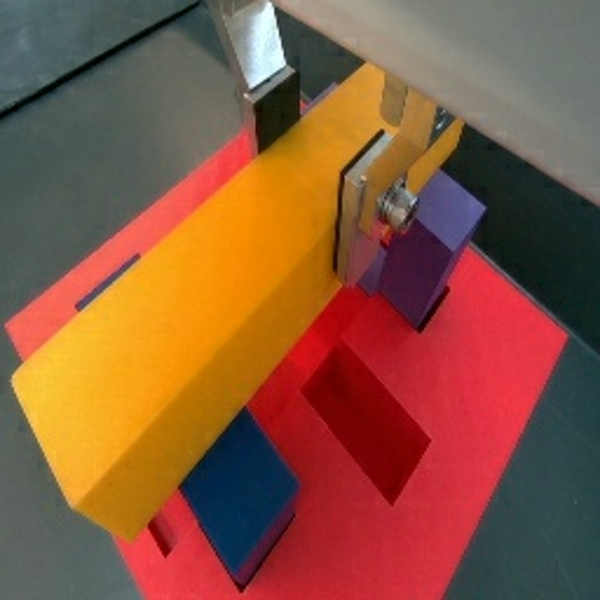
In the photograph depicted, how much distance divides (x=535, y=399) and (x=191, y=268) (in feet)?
0.618

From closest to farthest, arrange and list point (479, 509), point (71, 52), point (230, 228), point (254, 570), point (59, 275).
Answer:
point (230, 228), point (254, 570), point (479, 509), point (59, 275), point (71, 52)

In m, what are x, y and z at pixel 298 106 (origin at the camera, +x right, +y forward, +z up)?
(0.002, 0.139, 0.055)

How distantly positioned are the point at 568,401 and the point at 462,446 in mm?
130

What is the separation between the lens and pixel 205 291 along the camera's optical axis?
0.352ft

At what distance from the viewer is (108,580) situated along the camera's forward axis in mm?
202

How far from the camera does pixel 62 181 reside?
1.038 feet

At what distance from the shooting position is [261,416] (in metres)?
0.197

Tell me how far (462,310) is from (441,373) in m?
0.036

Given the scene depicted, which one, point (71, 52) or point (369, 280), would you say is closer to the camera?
point (369, 280)

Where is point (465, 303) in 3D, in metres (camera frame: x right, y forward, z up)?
(0.103, 0.218, -0.002)

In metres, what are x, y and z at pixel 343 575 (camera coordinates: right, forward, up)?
(0.022, 0.159, -0.091)

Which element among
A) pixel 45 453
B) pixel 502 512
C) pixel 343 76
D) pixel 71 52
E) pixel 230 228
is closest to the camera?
pixel 45 453

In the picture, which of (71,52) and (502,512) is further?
(71,52)

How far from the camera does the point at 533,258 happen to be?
0.275 m

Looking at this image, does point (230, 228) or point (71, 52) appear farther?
point (71, 52)

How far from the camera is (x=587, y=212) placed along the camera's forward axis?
0.773 feet

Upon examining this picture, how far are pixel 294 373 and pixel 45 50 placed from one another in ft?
1.178

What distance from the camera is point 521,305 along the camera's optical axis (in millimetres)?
219

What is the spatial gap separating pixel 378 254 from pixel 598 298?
16.0 centimetres

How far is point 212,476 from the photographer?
0.124m

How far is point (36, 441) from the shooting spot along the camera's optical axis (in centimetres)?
22.9

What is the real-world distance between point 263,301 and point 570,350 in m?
0.274
